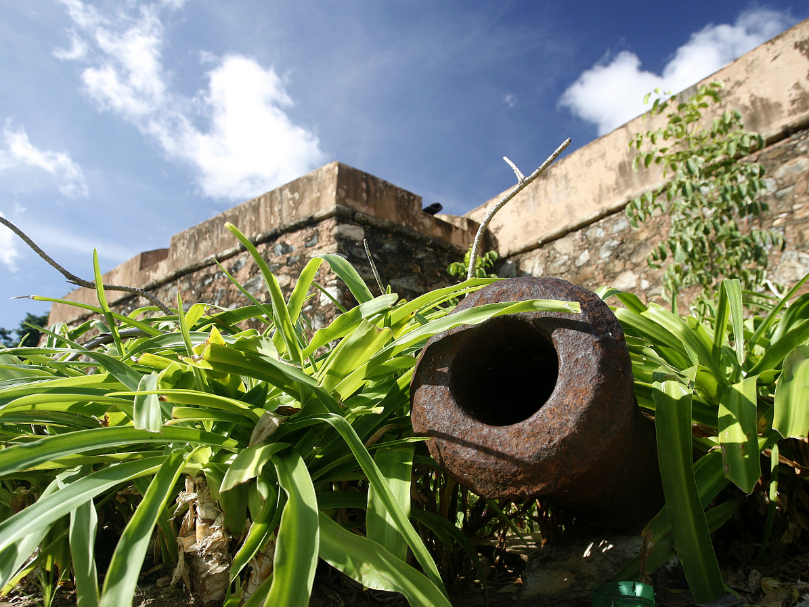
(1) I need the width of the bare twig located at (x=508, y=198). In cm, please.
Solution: 1.4 cm.
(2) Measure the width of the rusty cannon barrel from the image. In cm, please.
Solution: 30.5 cm.
